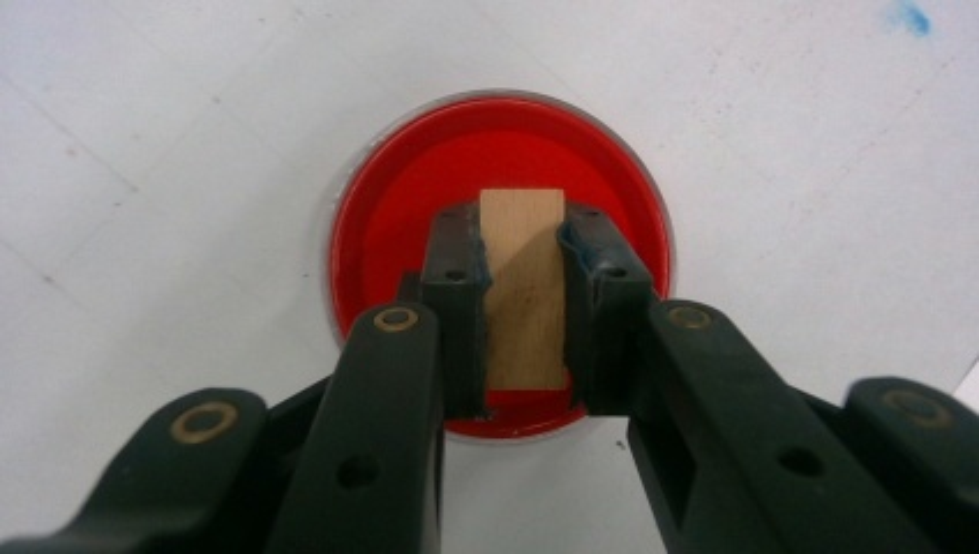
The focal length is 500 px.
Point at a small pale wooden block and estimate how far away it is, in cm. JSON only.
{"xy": [520, 213], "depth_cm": 9.6}
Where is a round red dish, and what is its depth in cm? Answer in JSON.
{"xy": [490, 139], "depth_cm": 11.2}
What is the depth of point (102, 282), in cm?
12.2
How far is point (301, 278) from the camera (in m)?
0.123
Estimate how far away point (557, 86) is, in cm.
12.5
